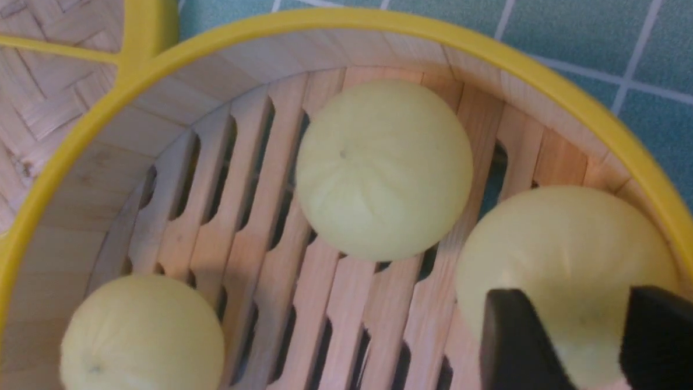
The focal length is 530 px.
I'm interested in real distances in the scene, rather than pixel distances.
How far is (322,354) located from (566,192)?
0.10 m

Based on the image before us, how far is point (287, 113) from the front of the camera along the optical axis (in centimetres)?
19.8

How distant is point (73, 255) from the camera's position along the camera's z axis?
19.6 cm

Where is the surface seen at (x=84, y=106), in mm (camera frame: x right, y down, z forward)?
(-108, -37, 225)

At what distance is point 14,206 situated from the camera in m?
0.24

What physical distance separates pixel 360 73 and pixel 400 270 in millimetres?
72

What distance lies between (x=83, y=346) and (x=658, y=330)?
0.16m

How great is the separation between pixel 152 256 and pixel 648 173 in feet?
0.56

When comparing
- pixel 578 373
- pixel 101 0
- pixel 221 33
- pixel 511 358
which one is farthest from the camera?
pixel 101 0

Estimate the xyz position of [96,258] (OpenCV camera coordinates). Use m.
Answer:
(-0.096, 0.024, 0.207)

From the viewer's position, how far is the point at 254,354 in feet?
0.64

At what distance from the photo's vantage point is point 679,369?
3.42 inches

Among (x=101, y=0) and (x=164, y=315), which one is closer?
(x=164, y=315)

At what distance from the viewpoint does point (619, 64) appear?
182 mm

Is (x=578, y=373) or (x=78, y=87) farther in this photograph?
(x=78, y=87)

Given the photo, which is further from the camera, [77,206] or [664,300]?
[77,206]

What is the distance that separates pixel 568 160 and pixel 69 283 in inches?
7.04

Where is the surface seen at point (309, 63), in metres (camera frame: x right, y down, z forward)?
(-0.013, -0.046, 0.186)

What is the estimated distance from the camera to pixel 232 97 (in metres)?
0.20

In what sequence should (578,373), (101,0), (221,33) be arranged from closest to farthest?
(578,373) < (221,33) < (101,0)

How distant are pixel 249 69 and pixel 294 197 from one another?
4.8cm

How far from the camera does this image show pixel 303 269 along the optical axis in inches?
7.56

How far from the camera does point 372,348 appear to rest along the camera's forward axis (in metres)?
0.18
